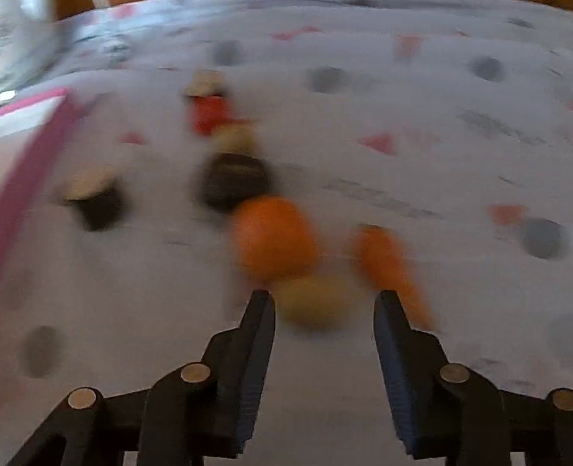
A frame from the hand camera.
### Tell me: point <521, 322> or point <107, 456>, which is nearer the camera?
A. point <521, 322>
B. point <107, 456>
B

### Tell me: point <353, 253> or the small yellowish fruit at pixel <316, 299>, which is nearer the camera?
A. point <353, 253>
B. the small yellowish fruit at pixel <316, 299>
B

### Tell me: point <493, 192> or point <395, 49>, which is nearer the camera?
A. point <395, 49>
B. point <493, 192>
B

